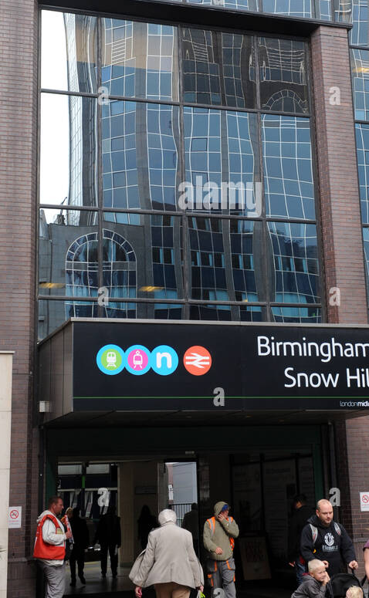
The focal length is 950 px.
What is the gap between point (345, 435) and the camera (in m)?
17.4

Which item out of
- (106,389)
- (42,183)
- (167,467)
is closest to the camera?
(106,389)

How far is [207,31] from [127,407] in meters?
8.07

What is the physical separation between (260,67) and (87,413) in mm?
8125

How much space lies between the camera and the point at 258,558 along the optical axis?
2013 centimetres

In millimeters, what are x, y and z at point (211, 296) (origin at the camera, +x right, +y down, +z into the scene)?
(477, -45, 16985)

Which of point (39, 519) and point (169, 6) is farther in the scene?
point (169, 6)

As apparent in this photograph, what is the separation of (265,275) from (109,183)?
3330mm

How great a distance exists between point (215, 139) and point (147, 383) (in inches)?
219

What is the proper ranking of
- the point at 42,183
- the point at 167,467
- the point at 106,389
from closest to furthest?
the point at 106,389 → the point at 42,183 → the point at 167,467

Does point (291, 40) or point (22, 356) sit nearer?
point (22, 356)

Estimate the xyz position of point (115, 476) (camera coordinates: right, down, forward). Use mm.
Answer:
(-2072, 5332, 29180)

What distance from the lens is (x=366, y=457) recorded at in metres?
17.6

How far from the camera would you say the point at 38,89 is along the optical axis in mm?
16703

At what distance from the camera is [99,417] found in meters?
15.2

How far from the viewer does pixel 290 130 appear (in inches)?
721

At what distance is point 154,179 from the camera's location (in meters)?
17.0

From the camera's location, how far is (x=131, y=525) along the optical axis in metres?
25.6

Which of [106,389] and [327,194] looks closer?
[106,389]

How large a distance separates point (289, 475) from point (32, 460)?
19.7 ft

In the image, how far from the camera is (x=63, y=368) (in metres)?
14.1

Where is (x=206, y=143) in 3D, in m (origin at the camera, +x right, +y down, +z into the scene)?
(0.41, -2.88, 17.50)

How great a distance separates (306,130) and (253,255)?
2984mm
